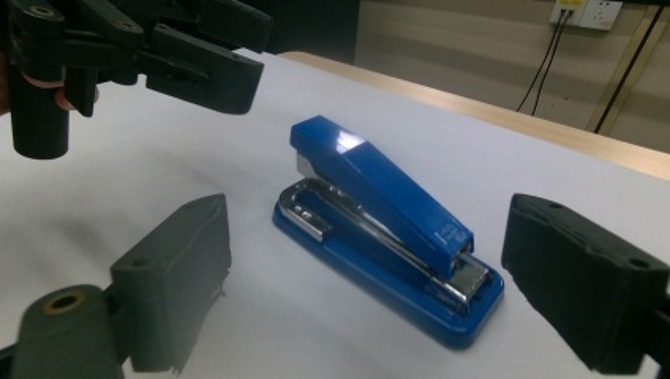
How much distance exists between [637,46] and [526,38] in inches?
12.08

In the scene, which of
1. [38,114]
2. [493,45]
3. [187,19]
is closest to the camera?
[38,114]

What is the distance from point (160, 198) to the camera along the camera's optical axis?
23.6 centimetres

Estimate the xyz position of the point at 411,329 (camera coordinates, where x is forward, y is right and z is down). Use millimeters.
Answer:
(158, 36, 65)

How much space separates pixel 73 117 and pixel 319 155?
0.986ft

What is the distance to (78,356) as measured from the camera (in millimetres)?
46

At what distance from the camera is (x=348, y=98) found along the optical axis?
1.236 ft

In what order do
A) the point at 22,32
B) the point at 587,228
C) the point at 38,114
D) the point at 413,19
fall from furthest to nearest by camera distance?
the point at 413,19, the point at 38,114, the point at 22,32, the point at 587,228

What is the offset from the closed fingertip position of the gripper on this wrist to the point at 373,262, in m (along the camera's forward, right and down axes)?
(0.064, 0.011, 0.031)

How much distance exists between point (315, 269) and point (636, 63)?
1365mm

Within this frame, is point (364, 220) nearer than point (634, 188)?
Yes

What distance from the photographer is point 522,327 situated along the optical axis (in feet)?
0.521

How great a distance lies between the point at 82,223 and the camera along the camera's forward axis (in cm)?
21.5

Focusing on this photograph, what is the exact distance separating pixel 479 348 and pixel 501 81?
1374 mm

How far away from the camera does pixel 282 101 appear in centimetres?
36.9

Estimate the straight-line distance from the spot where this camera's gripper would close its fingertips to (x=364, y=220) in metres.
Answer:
0.069

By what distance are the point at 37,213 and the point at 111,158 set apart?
70mm

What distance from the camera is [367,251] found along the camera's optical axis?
7.03 inches

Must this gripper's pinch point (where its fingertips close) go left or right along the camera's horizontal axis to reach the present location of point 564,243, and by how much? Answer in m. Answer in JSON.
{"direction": "right", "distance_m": 0.038}

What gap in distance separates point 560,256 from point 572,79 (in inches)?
55.51

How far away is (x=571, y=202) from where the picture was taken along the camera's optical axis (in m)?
0.233

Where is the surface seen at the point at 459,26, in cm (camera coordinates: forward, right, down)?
(130.7, 47.6, -62.4)

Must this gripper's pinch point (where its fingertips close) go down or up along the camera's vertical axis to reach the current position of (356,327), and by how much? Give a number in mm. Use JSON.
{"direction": "down", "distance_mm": 58}

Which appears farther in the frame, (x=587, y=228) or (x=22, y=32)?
(x=22, y=32)

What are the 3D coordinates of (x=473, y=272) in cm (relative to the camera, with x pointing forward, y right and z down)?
(16.0, 6.5, 3.9)

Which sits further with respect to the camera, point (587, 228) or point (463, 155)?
point (463, 155)

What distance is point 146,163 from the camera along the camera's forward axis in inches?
10.68
